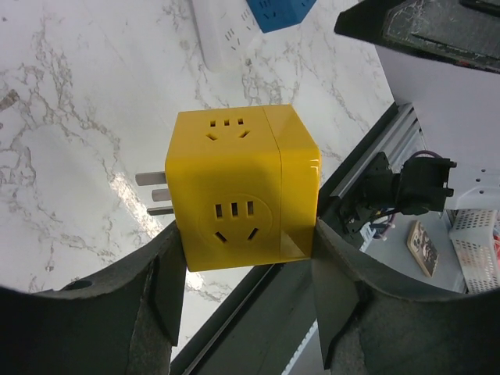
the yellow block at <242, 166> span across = 5.5 centimetres.
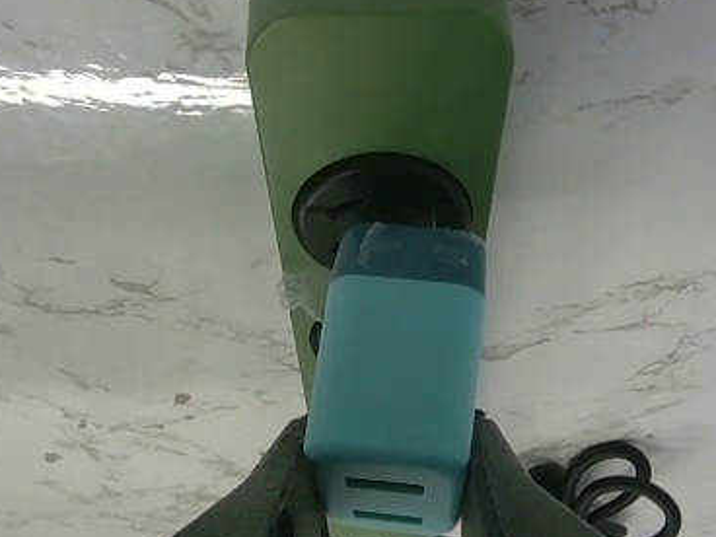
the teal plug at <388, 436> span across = 2.5 centimetres.
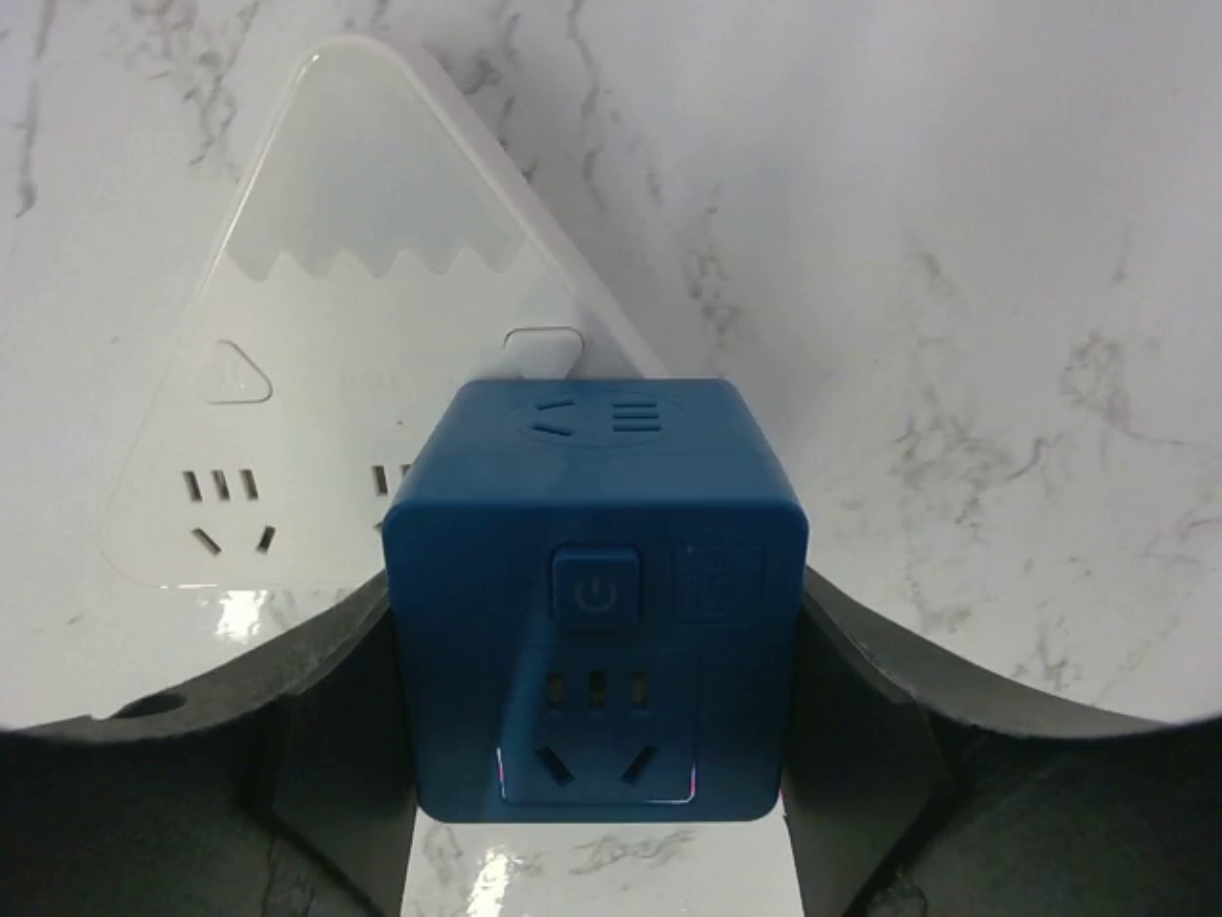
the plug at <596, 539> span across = 5.9 centimetres.
